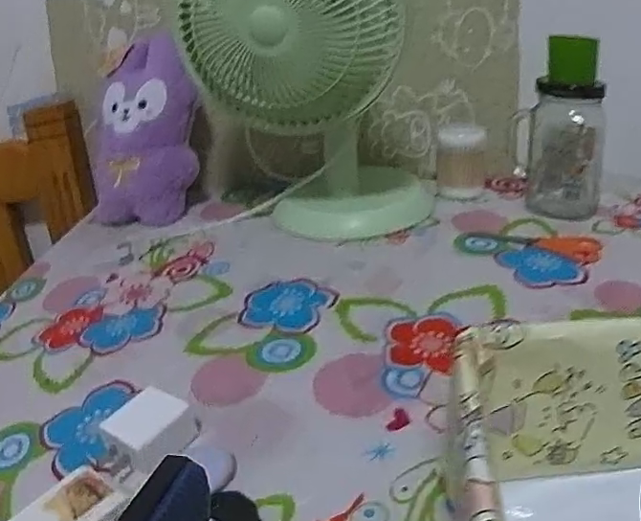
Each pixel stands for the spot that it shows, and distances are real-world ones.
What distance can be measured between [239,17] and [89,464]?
1.150 ft

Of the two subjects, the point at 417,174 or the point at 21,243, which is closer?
the point at 417,174

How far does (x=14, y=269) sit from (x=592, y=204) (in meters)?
0.785

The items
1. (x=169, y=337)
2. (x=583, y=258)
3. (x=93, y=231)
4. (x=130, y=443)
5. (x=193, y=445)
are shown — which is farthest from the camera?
(x=93, y=231)

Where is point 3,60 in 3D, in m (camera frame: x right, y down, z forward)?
(-0.453, -0.279, 0.707)

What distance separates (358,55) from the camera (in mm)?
458

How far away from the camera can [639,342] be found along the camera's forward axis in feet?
0.731

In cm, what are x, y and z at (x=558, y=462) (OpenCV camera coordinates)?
(11.0, 9.5, 24.9)

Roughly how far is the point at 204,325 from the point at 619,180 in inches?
20.59

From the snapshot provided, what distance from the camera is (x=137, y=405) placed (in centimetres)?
33.1

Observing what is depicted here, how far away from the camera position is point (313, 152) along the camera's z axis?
28.23 inches

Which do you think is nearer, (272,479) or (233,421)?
(272,479)

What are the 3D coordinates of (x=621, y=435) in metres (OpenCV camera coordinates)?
(0.138, 0.081, 0.239)

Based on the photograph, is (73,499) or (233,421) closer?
(73,499)

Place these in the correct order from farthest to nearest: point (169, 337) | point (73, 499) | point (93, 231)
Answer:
point (93, 231) → point (169, 337) → point (73, 499)

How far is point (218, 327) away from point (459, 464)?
0.289m

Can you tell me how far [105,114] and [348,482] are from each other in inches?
20.75

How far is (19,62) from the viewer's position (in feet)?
2.321

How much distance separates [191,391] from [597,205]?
0.437 metres

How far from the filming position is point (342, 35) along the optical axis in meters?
0.445

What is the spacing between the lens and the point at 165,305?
0.487 meters

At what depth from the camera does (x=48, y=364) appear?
1.397 feet

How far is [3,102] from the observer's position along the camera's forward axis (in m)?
0.733
